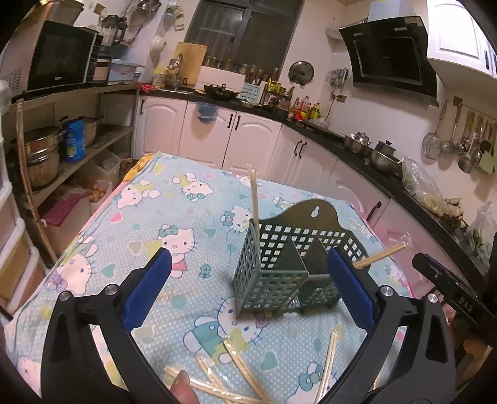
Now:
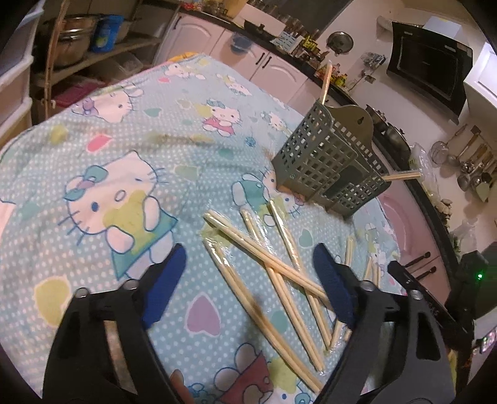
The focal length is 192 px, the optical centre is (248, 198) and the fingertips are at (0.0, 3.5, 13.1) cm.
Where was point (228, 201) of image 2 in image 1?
[183, 352]
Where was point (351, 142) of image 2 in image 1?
[312, 237]
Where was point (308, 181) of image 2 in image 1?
[266, 303]
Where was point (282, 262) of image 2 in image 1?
[238, 394]
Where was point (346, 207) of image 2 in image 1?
[324, 301]
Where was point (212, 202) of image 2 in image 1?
[169, 356]
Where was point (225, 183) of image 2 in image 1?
[177, 337]
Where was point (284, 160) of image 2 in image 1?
[238, 288]
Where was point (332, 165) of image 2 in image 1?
[284, 289]
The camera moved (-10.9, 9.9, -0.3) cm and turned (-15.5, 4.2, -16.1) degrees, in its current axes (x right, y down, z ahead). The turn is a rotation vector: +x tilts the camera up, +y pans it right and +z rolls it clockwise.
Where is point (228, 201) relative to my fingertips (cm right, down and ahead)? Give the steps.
Match in image 1: (183, 352)
Lens distortion: too large to triangulate
Depth by eye ≈ 19.2 cm
Right of the camera = (x − centre x) × depth / focal length = (228 − 248) × 19.2 / 192 = -2.0 cm
Down from the camera = (y − centre y) × depth / focal length = (201 − 198) × 19.2 / 192 = 0.3 cm
From the fingertips = (right, down, depth) − fingertips = (-2.0, 0.3, 19.2) − (0.0, 3.5, 13.1) = (-2.0, -3.2, 6.1) cm
Between the fingers? no
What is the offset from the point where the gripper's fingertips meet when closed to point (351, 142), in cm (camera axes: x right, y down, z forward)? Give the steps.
Match in image 1: (312, 237)
Lens distortion: too large to triangulate
Depth by eye ≈ 28.4 cm
Right of the camera ≈ 17.6 cm
Down from the camera ≈ -9.5 cm
From the fingertips = (right, down, depth) − fingertips = (17.6, -9.5, 28.4) − (0.0, 3.5, 13.1) = (17.6, -13.0, 15.3) cm
Between the fingers? no
